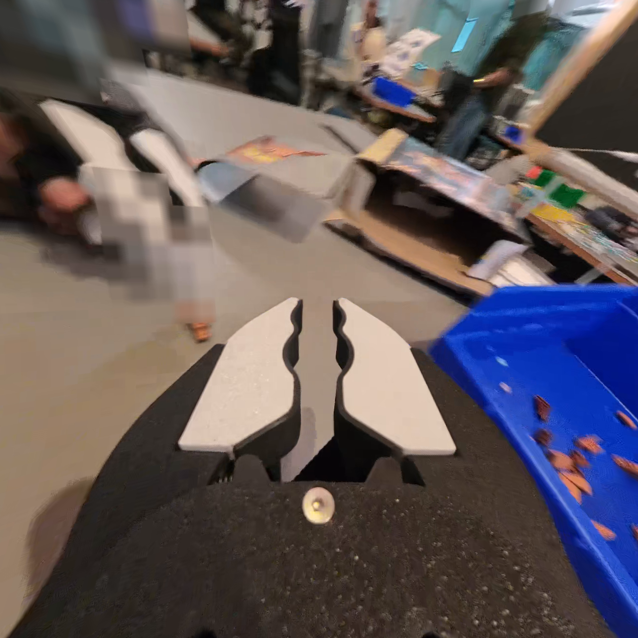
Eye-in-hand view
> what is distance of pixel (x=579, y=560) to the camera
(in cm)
About 15.2 centimeters
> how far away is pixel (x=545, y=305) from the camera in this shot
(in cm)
About 24.6 centimeters
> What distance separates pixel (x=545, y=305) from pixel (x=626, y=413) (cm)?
About 21.3 centimeters
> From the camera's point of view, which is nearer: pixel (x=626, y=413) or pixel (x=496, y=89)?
Pixel (x=626, y=413)
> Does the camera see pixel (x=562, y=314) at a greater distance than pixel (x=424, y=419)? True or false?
True
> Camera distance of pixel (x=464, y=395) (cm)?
About 7.8 centimeters
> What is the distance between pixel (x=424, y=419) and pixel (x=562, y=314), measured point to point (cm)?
About 31.0 centimeters
